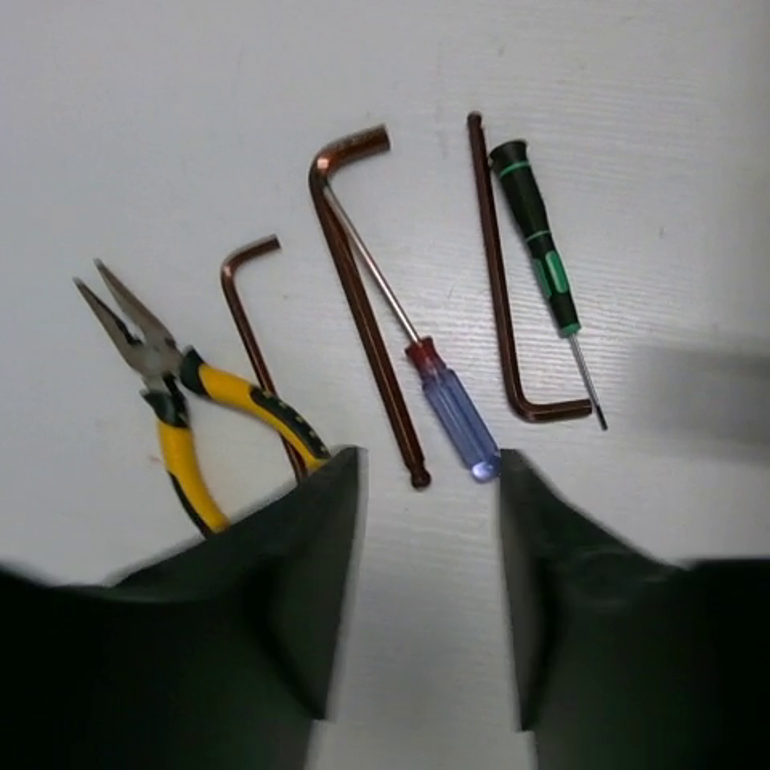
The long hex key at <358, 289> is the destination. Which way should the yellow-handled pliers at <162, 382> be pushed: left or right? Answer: Right.
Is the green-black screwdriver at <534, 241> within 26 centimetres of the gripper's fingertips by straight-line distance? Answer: Yes.
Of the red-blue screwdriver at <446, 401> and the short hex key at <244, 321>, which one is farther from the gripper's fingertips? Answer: The short hex key.
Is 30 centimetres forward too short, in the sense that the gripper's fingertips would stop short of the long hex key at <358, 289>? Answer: No.
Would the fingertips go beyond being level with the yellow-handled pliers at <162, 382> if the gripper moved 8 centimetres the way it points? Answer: No.
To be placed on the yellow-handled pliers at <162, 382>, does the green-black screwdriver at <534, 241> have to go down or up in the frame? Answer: Down.
